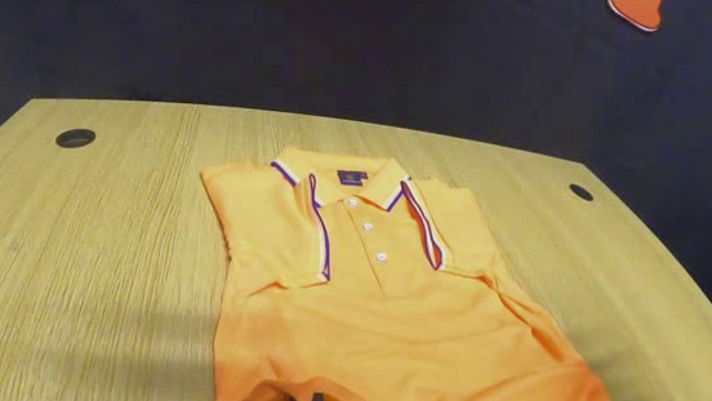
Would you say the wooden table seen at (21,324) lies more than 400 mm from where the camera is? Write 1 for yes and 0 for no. 0
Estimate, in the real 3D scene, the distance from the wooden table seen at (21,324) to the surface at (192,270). 162 mm
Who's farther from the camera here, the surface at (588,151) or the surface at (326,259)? The surface at (588,151)
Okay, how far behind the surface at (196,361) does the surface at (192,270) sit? 76 mm
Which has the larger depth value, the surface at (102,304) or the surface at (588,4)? The surface at (588,4)
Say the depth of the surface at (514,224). 544 mm
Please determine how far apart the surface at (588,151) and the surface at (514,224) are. 460 mm
